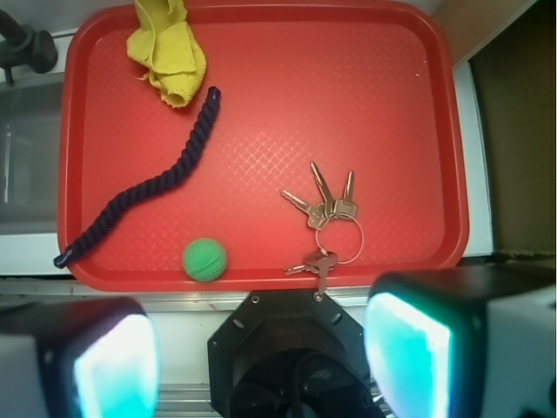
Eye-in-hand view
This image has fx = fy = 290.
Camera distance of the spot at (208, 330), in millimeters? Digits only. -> 296
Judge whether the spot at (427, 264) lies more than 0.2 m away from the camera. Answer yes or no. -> yes
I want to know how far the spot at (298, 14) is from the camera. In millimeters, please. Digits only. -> 304
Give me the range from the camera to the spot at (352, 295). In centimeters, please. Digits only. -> 29.7
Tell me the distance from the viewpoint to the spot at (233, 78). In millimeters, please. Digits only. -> 305
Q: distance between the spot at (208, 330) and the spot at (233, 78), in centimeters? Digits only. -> 26.8
